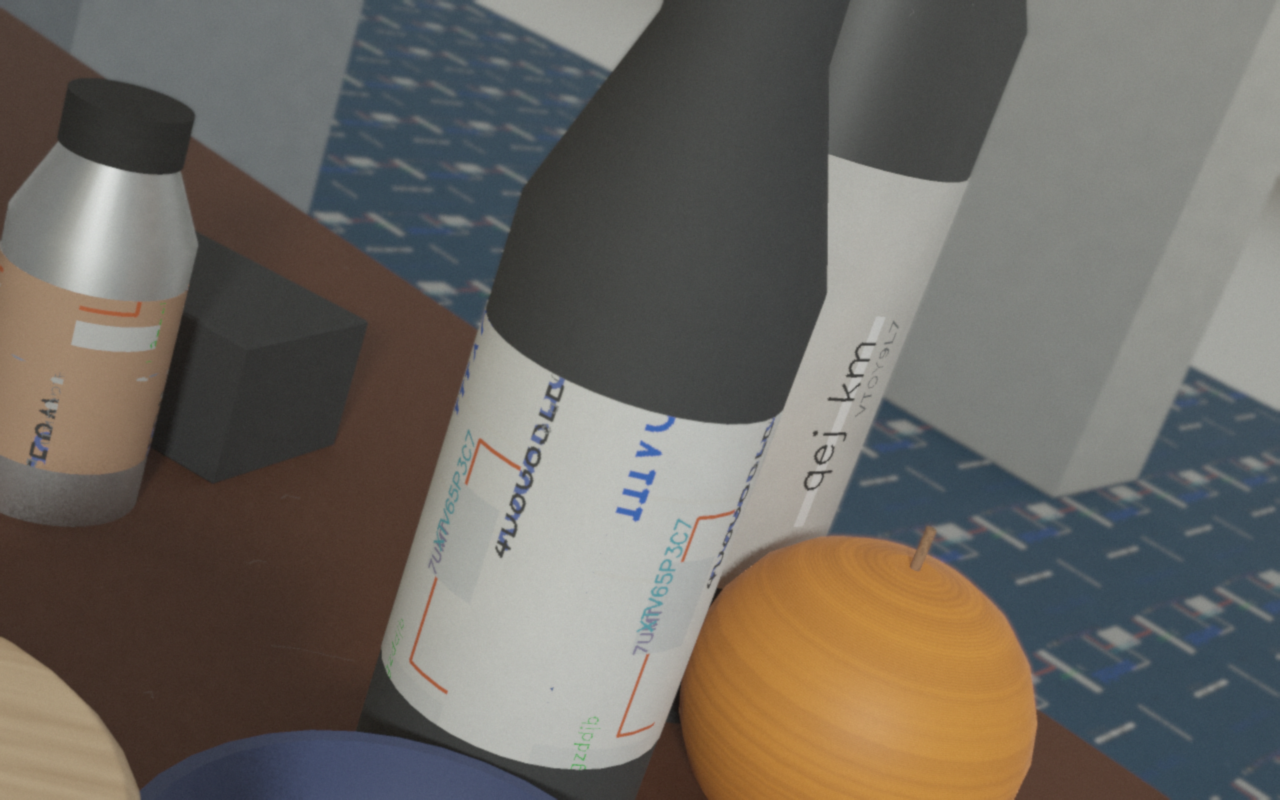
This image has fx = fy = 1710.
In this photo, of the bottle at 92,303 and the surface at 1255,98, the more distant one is the surface at 1255,98.
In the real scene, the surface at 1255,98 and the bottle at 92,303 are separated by 297.2 centimetres, point to point.
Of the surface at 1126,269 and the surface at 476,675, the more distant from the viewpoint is the surface at 1126,269.
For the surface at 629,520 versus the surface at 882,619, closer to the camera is the surface at 629,520.
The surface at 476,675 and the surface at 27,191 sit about 17.6 centimetres from each other.
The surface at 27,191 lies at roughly 40.8 centimetres from the camera.
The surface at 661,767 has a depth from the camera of 41.4 centimetres.
